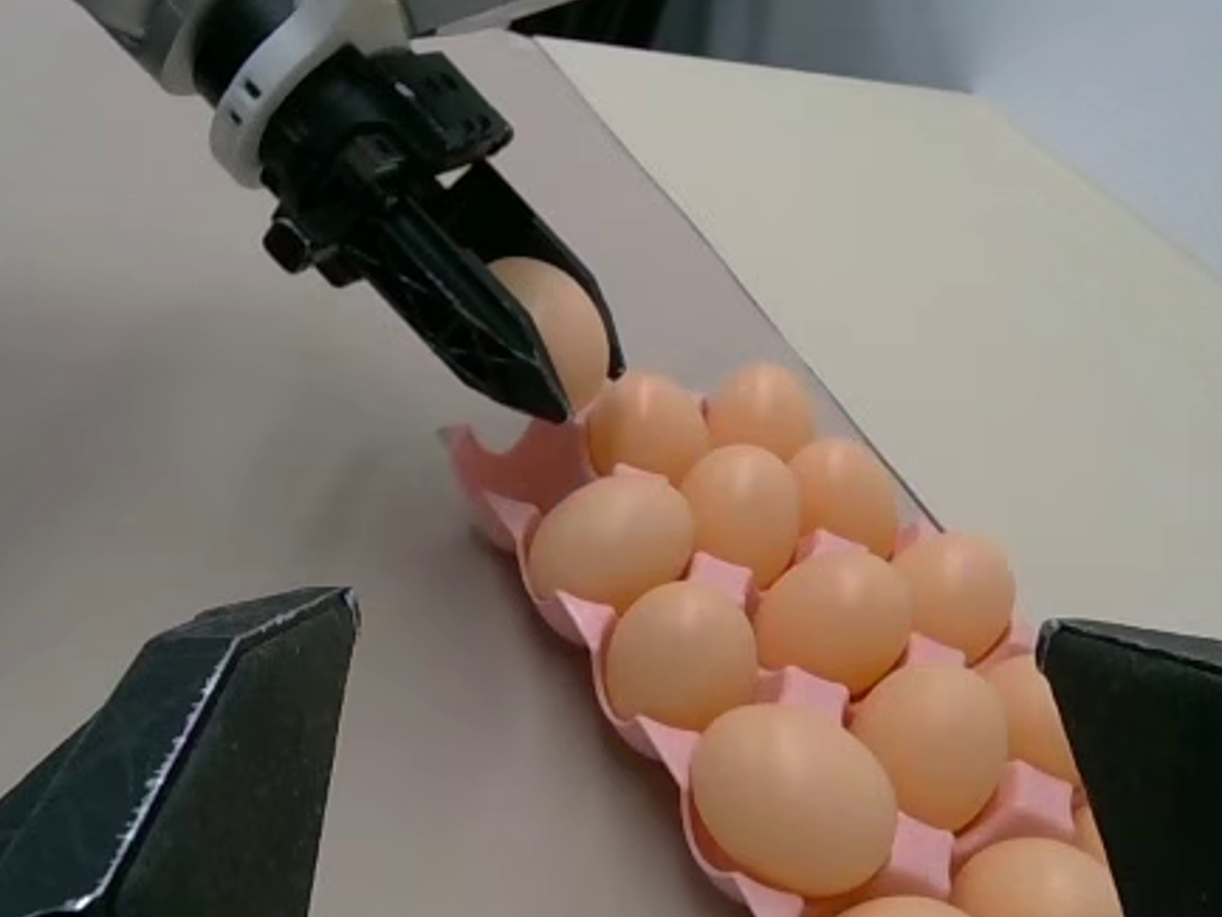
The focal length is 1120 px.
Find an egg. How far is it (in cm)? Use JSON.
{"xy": [565, 323], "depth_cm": 31.2}
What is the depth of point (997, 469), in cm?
48.1
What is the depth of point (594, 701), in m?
0.324
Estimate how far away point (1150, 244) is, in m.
0.775
